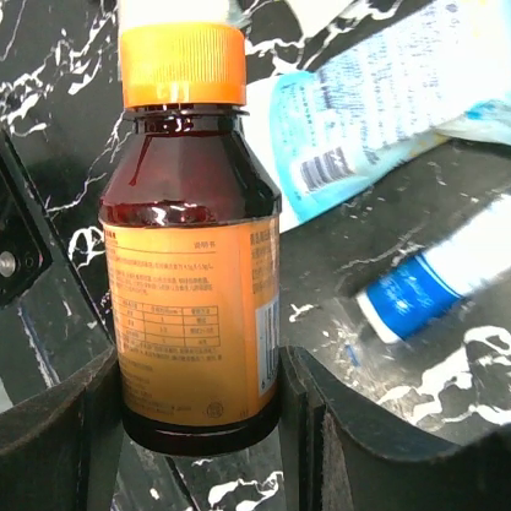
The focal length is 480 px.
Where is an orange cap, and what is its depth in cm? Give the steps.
Location: (174, 61)
Endpoints: (122, 65), (244, 63)
Span in pixels = √((244 - 122)² + (65 - 63)²) = 122 px
Physical span ≈ 2.7 cm
Depth = focal length × physical span / span in pixels = 480 × 2.7 / 122 = 10.6 cm
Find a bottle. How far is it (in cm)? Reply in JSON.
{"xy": [190, 202], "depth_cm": 10.0}
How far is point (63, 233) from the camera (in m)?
0.364
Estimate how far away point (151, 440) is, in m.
0.118
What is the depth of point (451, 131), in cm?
21.7
